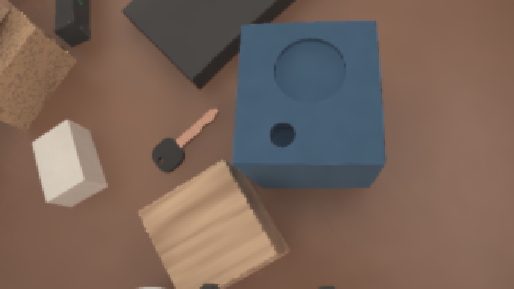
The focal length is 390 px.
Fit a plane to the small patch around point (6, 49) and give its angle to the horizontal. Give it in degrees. 0
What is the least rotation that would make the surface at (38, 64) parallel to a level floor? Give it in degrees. 90
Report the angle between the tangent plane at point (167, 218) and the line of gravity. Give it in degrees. 90
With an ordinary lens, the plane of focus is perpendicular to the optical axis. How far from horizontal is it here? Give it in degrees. 18
